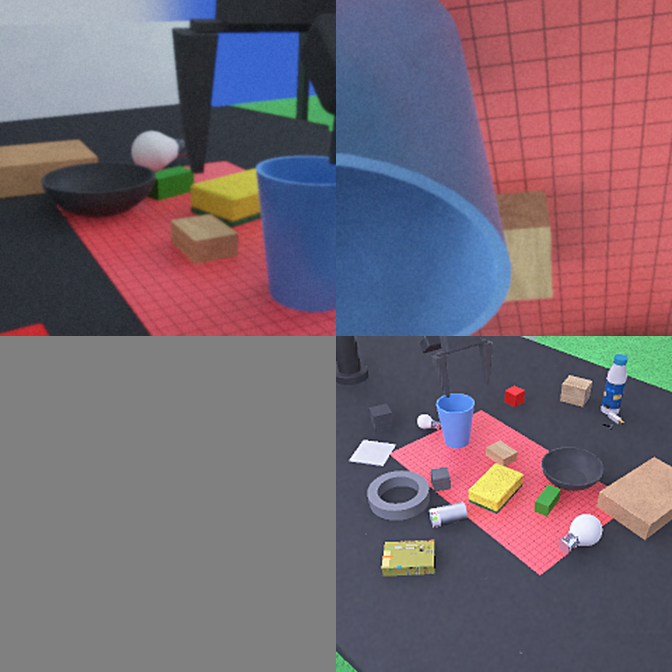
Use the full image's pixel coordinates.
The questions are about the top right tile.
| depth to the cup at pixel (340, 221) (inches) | 6.7 |
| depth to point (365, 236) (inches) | 6.6 |
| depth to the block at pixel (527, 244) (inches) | 9.3 |
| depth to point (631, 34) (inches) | 7.5 |
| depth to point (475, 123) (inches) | 5.5 |
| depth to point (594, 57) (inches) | 7.7 |
